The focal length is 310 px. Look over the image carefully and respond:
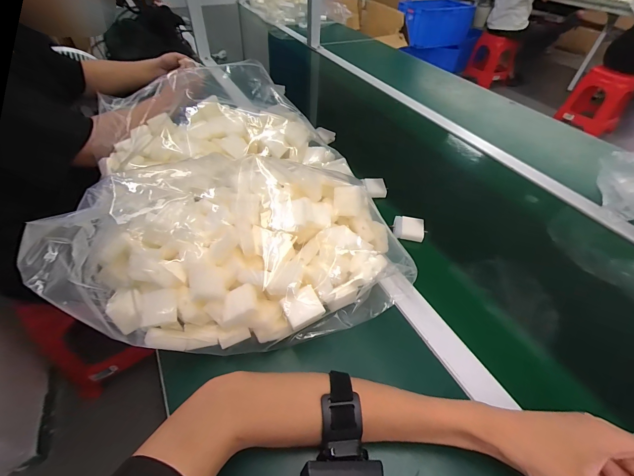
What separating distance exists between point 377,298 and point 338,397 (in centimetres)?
15.7

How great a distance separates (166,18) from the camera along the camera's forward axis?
3.659ft

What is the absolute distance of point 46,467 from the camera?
87.1 centimetres

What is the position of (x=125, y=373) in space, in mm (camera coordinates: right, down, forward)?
(-596, 422, 957)

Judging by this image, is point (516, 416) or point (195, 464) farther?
point (516, 416)

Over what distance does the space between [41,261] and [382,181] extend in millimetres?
505

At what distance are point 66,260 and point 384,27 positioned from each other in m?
2.044

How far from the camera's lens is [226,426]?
10.31 inches

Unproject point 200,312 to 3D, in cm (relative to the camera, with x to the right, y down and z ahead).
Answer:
(-13.5, 8.6, 35.4)

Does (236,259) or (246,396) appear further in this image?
(236,259)

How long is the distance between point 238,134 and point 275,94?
14.0cm

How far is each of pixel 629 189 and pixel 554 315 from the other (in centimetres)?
38.5

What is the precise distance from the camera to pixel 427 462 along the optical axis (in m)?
0.299

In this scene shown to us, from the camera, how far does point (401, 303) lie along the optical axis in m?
0.413

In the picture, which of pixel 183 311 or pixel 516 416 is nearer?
pixel 516 416

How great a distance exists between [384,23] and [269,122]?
64.12 inches

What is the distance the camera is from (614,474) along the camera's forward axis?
0.893ft

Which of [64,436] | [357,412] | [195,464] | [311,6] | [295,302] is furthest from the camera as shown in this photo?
[311,6]

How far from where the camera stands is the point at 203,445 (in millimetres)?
248

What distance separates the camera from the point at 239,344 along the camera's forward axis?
36.3cm

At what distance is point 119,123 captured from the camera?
1.875 ft

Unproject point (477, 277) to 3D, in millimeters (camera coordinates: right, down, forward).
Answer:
(472, 116, 903)

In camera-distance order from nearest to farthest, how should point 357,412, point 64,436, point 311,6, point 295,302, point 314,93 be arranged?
point 357,412 → point 295,302 → point 64,436 → point 311,6 → point 314,93
